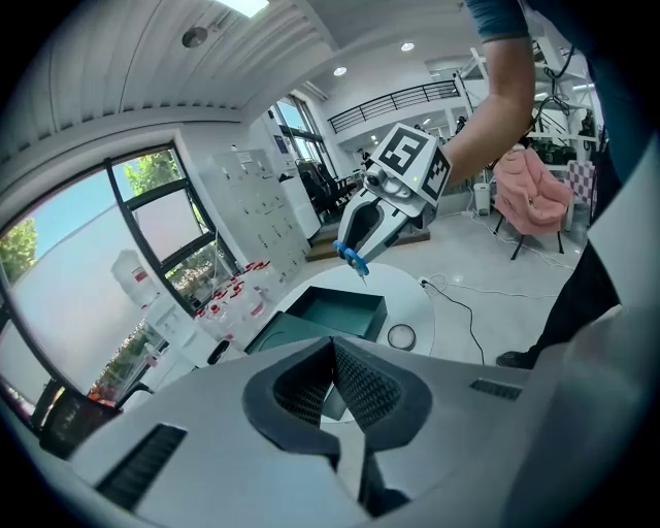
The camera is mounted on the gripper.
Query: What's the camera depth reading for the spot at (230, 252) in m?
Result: Around 2.32 metres
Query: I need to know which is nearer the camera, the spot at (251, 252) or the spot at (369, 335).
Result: The spot at (369, 335)
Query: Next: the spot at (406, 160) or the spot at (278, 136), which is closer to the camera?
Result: The spot at (406, 160)
